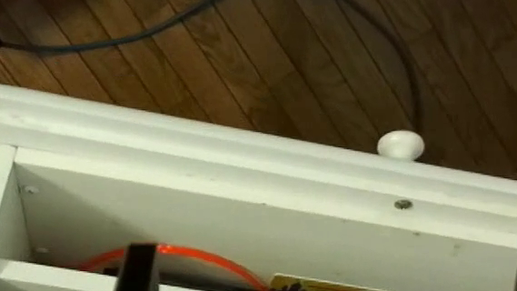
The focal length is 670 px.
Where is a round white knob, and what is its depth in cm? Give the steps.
Pixel: (402, 145)
Edge pixels: (378, 141), (423, 147)
Span in pixels = sqrt((423 - 378)**2 + (147 - 141)**2) = 45 px
Actual span ~ 2.7 cm
Depth = focal length * actual span / span in pixels = 670 * 2.7 / 45 = 40.2 cm
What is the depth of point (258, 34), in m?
1.203
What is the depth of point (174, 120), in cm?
36.4
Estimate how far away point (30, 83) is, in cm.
118.6
